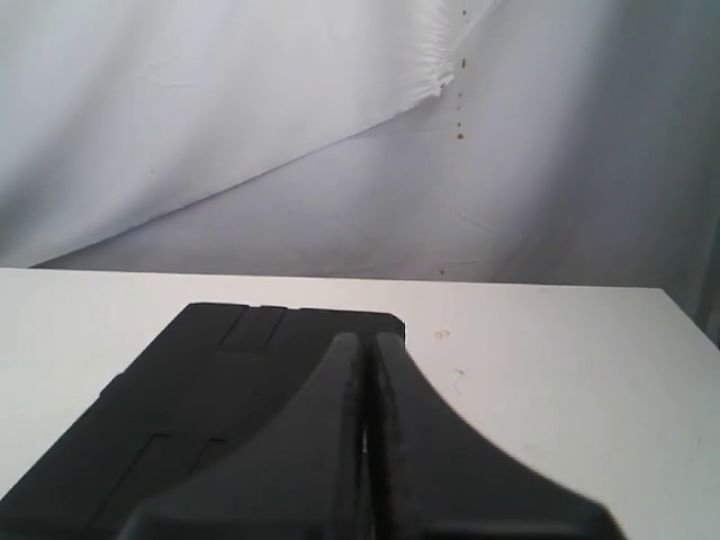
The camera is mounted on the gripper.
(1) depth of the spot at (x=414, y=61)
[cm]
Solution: around 88.8 centimeters
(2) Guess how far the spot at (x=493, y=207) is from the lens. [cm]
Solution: around 98.3 centimeters
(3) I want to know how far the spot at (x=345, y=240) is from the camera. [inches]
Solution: around 40.1 inches
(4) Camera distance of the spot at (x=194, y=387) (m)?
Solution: around 0.419 meters
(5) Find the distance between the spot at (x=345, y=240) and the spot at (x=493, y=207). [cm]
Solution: around 27.0 centimeters
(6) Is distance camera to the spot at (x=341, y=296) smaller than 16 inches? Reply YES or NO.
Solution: NO
